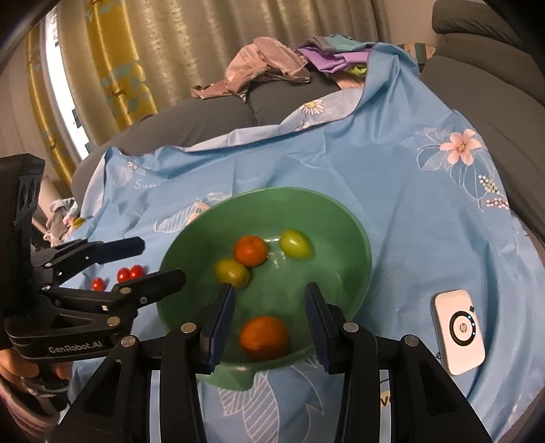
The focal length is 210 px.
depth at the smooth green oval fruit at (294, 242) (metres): 0.251
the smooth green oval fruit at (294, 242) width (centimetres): 3.8
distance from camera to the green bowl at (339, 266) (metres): 0.223
